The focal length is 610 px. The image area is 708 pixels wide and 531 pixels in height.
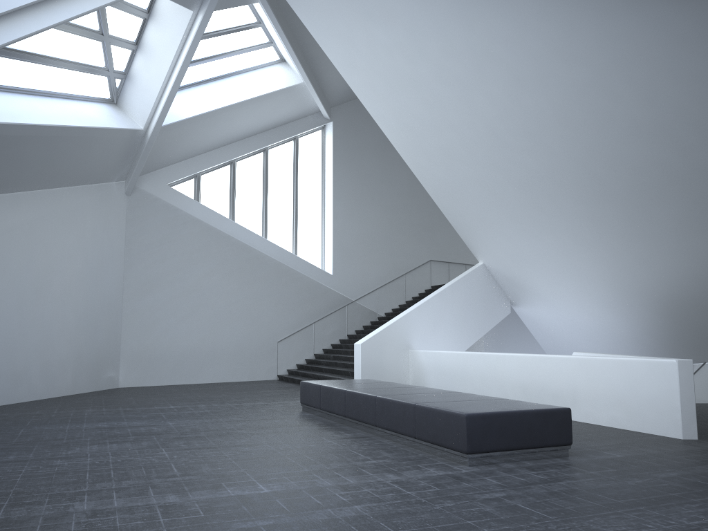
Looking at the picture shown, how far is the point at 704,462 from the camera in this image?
691 cm

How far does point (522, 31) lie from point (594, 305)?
337 inches

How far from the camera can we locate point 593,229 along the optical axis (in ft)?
40.9

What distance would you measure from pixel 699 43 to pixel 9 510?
337 inches

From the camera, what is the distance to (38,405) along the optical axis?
1284cm

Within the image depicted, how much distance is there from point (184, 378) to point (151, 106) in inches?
317

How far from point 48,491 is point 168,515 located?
1.55 meters

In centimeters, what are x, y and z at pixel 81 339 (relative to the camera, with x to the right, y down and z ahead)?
(-698, 190, 1569)

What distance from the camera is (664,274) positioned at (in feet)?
39.2

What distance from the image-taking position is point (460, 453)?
681 centimetres

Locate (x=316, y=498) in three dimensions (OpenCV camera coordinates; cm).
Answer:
(-33, 204, 536)

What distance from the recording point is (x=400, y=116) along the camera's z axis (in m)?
14.7

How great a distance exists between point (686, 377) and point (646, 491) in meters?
3.58

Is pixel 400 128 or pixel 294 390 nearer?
pixel 400 128

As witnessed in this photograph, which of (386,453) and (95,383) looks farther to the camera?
(95,383)

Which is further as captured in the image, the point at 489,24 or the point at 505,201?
the point at 505,201

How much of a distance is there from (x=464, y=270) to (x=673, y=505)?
22.3m

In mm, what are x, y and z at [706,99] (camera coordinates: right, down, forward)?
(4486, -2104, 7792)

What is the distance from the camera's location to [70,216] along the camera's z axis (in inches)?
604

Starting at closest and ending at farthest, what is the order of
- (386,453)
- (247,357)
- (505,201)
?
(386,453), (505,201), (247,357)

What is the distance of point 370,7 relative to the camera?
38.4ft

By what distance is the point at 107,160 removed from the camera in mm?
16091

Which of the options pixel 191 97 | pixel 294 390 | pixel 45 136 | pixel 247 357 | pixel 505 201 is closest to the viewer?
pixel 45 136
